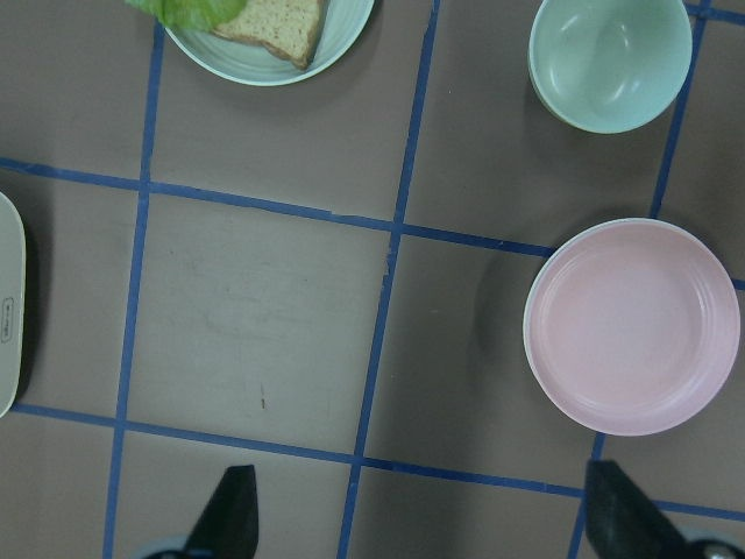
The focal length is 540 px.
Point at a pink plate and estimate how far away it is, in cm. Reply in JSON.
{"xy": [632, 320], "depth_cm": 52.2}
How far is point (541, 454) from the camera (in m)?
0.543
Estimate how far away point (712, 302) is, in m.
0.509
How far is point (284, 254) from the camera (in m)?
0.518
